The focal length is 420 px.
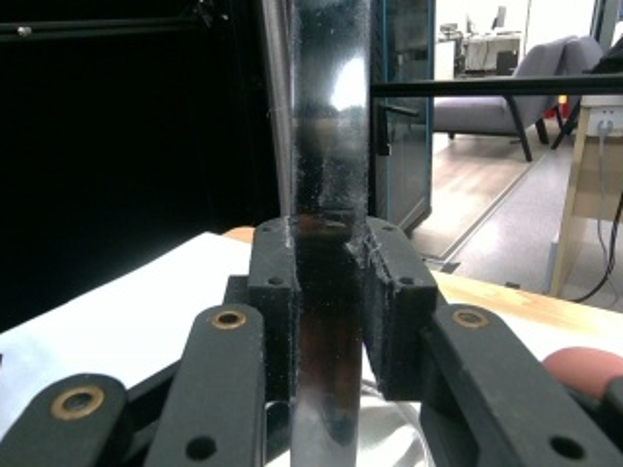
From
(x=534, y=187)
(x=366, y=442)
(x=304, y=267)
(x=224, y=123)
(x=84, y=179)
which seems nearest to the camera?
(x=304, y=267)

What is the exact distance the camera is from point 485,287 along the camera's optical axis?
493 mm

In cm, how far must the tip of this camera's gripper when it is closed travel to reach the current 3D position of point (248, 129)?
136.8

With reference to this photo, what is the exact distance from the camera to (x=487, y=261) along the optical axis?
1885mm

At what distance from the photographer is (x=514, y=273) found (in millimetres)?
1777

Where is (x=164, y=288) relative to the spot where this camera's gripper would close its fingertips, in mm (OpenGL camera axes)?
(-187, -63, -407)

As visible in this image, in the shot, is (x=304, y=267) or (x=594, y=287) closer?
(x=304, y=267)

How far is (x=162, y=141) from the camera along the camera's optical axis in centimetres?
128.1

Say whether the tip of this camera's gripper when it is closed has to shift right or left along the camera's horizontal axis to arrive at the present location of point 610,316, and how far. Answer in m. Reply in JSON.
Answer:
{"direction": "right", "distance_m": 0.290}

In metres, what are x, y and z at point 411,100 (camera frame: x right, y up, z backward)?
(0.424, 0.567, -1.819)

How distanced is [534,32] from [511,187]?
7.430ft

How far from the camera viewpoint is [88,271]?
1.17m

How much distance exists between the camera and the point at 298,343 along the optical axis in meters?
0.08

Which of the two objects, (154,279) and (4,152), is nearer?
(154,279)

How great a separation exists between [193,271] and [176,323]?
11.7cm

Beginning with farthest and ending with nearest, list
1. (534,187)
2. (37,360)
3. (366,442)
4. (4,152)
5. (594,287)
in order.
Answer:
(534,187)
(594,287)
(4,152)
(37,360)
(366,442)

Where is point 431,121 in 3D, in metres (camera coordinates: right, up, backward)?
(0.568, 0.535, -2.046)

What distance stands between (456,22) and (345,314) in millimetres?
4831

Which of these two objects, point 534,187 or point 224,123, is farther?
point 534,187

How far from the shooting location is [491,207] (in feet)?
7.97

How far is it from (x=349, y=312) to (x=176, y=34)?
4.538 ft

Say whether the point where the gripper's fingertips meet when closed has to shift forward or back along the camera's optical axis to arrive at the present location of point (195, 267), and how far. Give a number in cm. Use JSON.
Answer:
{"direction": "forward", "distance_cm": 45.0}

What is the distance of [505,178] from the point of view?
2.86 m

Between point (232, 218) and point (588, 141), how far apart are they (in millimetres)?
1179

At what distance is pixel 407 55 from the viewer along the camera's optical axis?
72.34 inches

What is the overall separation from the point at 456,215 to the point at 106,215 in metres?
1.84

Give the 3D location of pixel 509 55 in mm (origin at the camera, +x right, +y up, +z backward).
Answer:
(1885, 1706, -4117)
